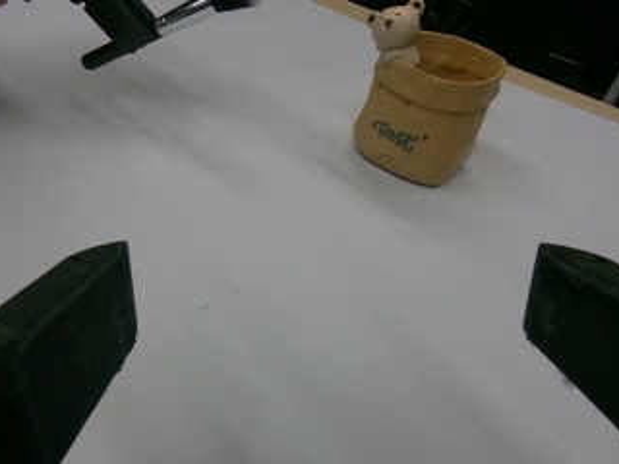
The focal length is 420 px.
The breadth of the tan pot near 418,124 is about 3 in.
